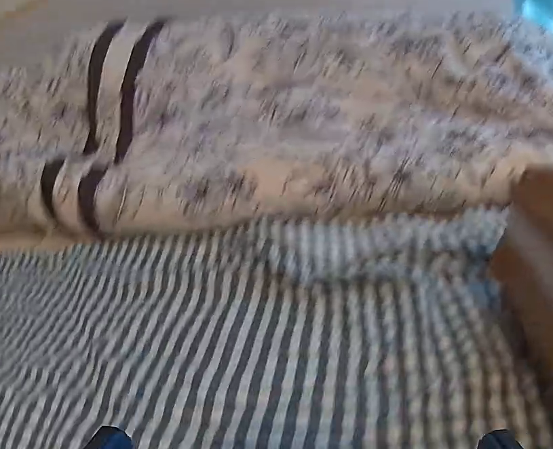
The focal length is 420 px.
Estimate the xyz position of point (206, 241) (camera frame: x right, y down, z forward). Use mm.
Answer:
(-97, 23, 578)

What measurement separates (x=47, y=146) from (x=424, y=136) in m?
0.774

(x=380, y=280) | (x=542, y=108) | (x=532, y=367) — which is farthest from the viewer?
(x=542, y=108)

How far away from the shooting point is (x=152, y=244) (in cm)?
59.6

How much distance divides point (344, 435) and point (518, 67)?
652 millimetres

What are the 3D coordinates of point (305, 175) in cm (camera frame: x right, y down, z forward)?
(3.8, -6.7, 56.1)

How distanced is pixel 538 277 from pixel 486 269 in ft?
0.467

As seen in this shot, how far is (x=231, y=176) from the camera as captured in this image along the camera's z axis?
586mm

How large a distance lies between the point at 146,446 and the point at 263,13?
2.979 ft

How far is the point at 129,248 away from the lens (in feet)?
1.960

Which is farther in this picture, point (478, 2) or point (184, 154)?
point (478, 2)

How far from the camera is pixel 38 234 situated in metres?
0.748

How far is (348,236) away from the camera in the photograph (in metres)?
0.520

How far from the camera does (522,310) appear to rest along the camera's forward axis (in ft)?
1.015

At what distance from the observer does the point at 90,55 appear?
0.846m

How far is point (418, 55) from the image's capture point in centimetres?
69.7

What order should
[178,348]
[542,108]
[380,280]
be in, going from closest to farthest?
[178,348] < [380,280] < [542,108]

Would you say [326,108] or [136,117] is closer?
[326,108]

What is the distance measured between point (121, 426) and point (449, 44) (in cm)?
78.7

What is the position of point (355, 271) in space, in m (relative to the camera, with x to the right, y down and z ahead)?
(0.087, 0.051, 0.455)

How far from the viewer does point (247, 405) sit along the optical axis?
32.6cm

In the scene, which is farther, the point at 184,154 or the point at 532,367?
the point at 184,154

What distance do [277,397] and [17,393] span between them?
0.297m
